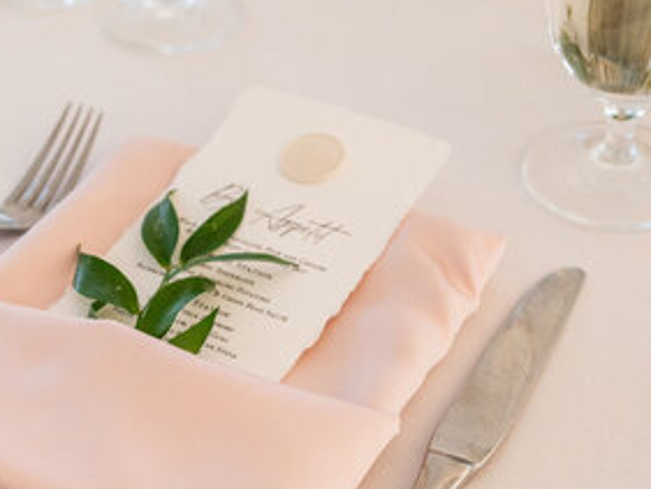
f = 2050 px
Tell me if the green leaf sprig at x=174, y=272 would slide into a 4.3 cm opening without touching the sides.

Nope.

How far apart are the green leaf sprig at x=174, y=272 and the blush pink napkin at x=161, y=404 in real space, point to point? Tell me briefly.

Close to 7.2 cm.

